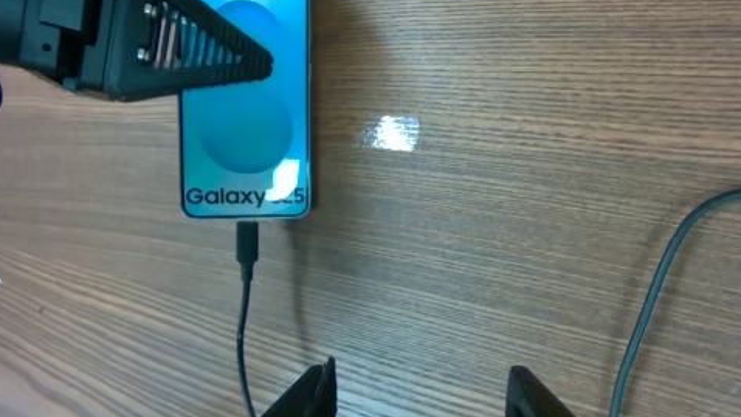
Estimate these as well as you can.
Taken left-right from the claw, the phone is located 3.9 inches left.
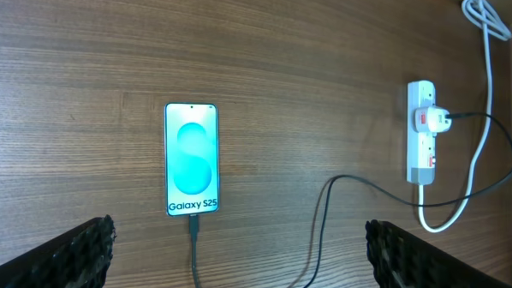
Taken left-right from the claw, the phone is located 2.8 inches left.
